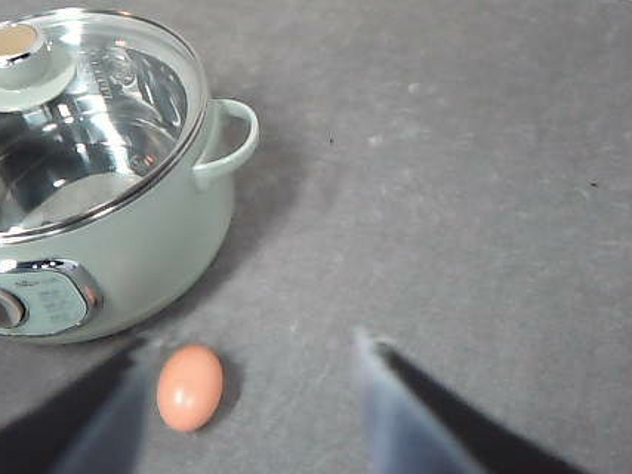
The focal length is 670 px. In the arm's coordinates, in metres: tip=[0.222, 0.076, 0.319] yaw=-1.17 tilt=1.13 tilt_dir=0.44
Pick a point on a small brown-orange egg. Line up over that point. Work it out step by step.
Small brown-orange egg: pixel (191, 387)
Spot straight below the gripper: below the picture
Error right in the picture: about -0.065 m
Error up in the picture: about 0.144 m
Picture right, in the arm's axes = (cos(yaw), sin(yaw)) = (cos(-1.17), sin(-1.17)) = (0.390, -0.921)
Picture up, in the arm's axes = (-sin(yaw), cos(yaw)) = (0.921, 0.390)
Move = error right * picture right + error up * picture up = -0.065 * (0.390, -0.921) + 0.144 * (0.921, 0.390) = (0.107, 0.116) m
Goal = tip + move = (0.222, 0.076) + (0.107, 0.116) = (0.329, 0.192) m
Distance to move = sqrt(0.107^2 + 0.116^2) = 0.158 m
Lined up before the move (within 0.02 m)? 0.158 >= 0.02, so no
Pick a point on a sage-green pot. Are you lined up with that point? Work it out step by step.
Sage-green pot: pixel (144, 249)
Spot straight below the gripper: below the picture
Error right in the picture: about -0.093 m
Error up in the picture: about 0.210 m
Picture right, in the arm's axes = (cos(yaw), sin(yaw)) = (cos(-1.17), sin(-1.17)) = (0.390, -0.921)
Picture up, in the arm's axes = (-sin(yaw), cos(yaw)) = (0.921, 0.390)
Move = error right * picture right + error up * picture up = -0.093 * (0.390, -0.921) + 0.210 * (0.921, 0.390) = (0.157, 0.168) m
Goal = tip + move = (0.222, 0.076) + (0.157, 0.168) = (0.379, 0.244) m
Distance to move = sqrt(0.157^2 + 0.168^2) = 0.230 m
Lined up (within 0.02 m)? 0.230 >= 0.02, so no
